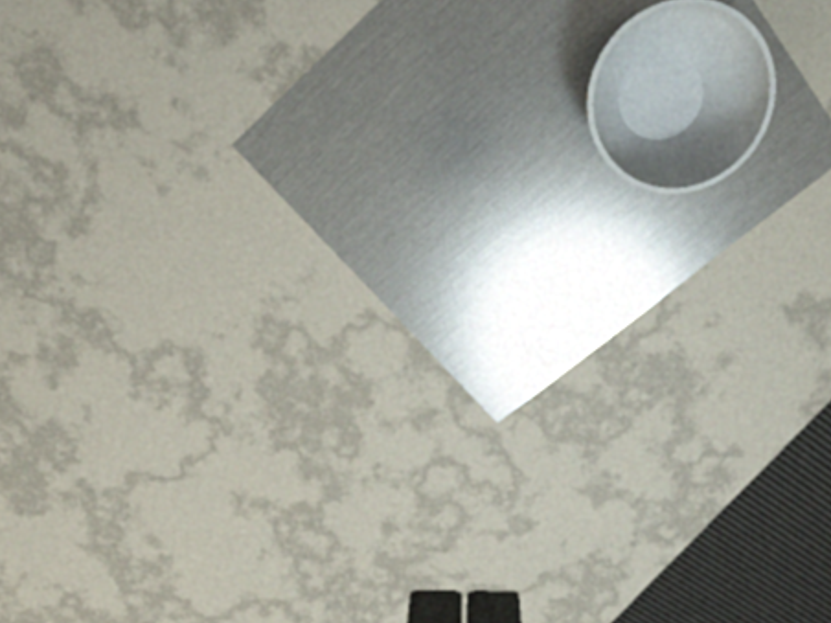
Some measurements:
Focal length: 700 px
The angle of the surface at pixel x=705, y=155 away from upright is 30°.
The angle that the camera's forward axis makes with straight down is 20°.
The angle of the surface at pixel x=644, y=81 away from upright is 90°.
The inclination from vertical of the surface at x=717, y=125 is 36°.
